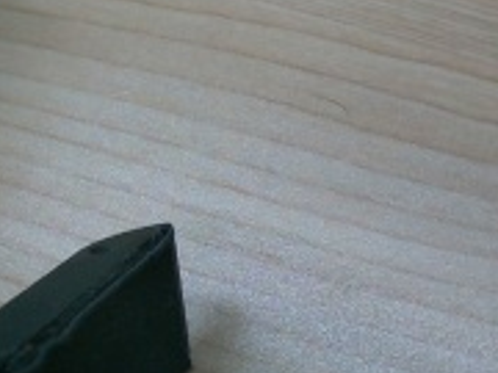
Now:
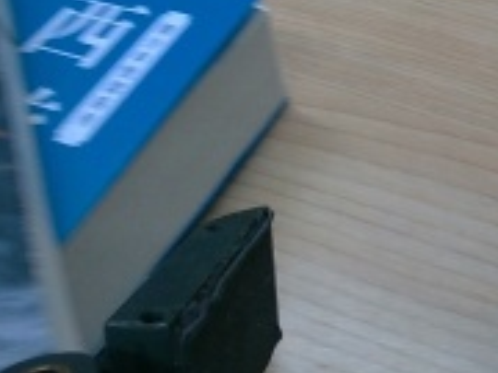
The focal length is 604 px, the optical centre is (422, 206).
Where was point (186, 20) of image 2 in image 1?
out of view
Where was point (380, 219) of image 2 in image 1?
[99, 139]
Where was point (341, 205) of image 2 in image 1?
[45, 122]
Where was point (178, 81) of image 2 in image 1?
out of view
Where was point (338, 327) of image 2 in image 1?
hidden
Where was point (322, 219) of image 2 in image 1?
[12, 144]
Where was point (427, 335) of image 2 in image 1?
hidden
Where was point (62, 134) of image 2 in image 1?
out of view
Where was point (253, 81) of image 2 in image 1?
out of view
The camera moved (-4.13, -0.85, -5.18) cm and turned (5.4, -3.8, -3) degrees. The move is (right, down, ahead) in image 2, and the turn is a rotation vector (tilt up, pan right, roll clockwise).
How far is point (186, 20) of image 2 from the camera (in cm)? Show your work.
In image 1: out of view, so can't triangulate
Depth ~ 15.1 cm
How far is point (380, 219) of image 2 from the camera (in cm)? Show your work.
In image 1: (99, 139)
Lens distortion: small
Corrected for the turn = (99, 139) rotated by (-5.4, 3.8, 3) degrees = (153, 182)
Parallax in x = 153 - 380 = -227 px
Pixels from centre = 153 - 422 = -269 px
Depth = (focal length * move right - pixels from centre * move ahead) / parallax = (604 * (-4.13) - (-269) * (-5.18)) / (-227) = (-2494.52 - 1393.42) / (-227) = -3887.94 / (-227) = 17.1 cm
